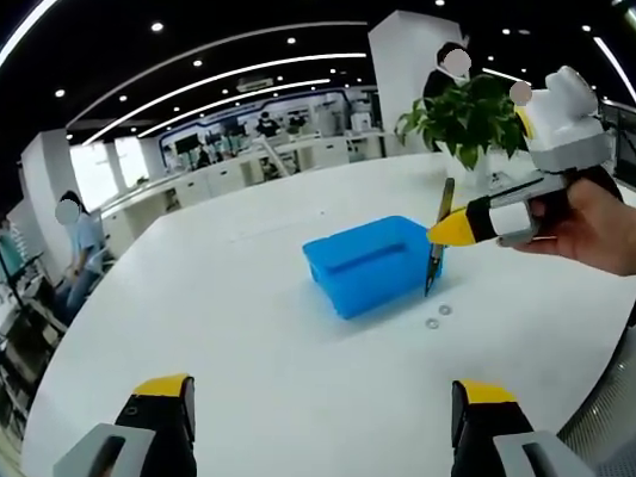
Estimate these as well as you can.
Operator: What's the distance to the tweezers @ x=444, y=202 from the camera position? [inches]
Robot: ~7.9 in.
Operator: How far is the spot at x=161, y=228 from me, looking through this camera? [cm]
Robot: ~83.0 cm.
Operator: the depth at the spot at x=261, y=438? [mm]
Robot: ~164 mm.
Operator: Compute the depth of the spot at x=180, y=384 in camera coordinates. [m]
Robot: ~0.080 m.
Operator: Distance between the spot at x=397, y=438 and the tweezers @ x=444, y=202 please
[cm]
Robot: ~20.4 cm.
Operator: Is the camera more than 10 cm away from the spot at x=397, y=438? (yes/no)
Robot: Yes.
